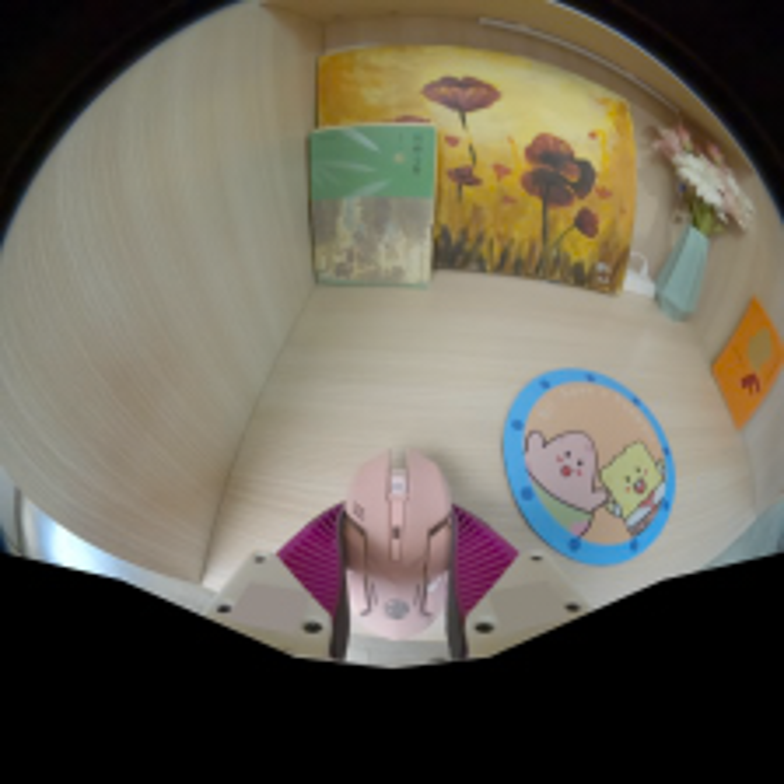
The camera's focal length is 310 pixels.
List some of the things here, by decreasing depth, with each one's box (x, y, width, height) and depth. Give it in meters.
green book: [308, 122, 130, 165], 0.332 m
round blue cartoon mat: [504, 368, 172, 196], 0.227 m
white plastic object: [206, 553, 126, 109], 0.069 m

